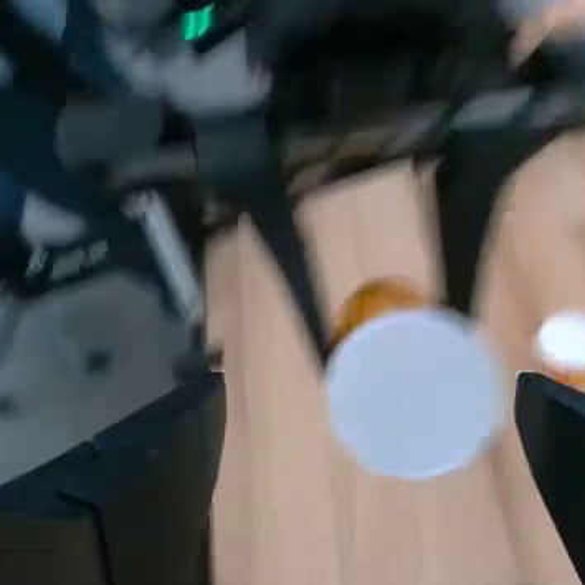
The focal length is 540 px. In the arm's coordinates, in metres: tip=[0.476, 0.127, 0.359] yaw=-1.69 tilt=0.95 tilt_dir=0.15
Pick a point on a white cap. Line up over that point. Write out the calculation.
White cap: pixel (413, 392)
Going straight down, the gripper lands at: (419, 443)
Error right in the image ≈ 0.002 m
Error up in the image ≈ 0.011 m
Image right, in the arm's axes = (cos(yaw), sin(yaw)) = (cos(-1.69), sin(-1.69)) = (-0.119, -0.993)
Image up, in the arm's axes = (-sin(yaw), cos(yaw)) = (0.993, -0.119)
Move = error right × image right + error up × image up = 0.002 × (-0.119, -0.993) + 0.011 × (0.993, -0.119) = (0.011, -0.003) m
Target = tip + move = (0.476, 0.127) + (0.011, -0.003) = (0.487, 0.124) m
Distance to move = √(0.011² + (-0.003)²) = 0.011 m
Lined up before moving (within 0.02 m)? 0.011 < 0.02, so yes
